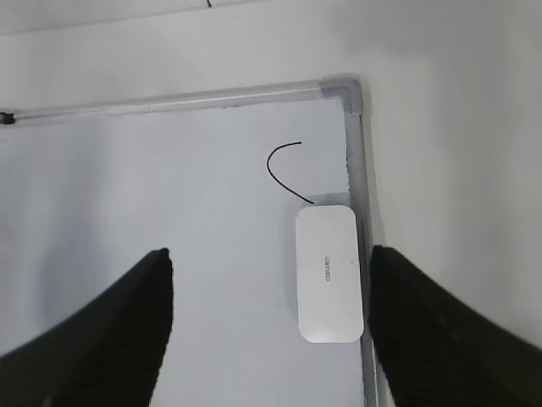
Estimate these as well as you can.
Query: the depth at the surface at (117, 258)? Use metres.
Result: ~0.480 metres
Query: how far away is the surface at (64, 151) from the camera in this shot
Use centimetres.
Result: ~53.2 centimetres
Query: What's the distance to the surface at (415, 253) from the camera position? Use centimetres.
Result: ~43.3 centimetres
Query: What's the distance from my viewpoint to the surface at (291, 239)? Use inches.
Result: ~17.7 inches
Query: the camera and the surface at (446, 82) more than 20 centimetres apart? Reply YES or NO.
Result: YES
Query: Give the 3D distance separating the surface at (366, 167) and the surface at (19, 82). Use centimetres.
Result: ~48.9 centimetres
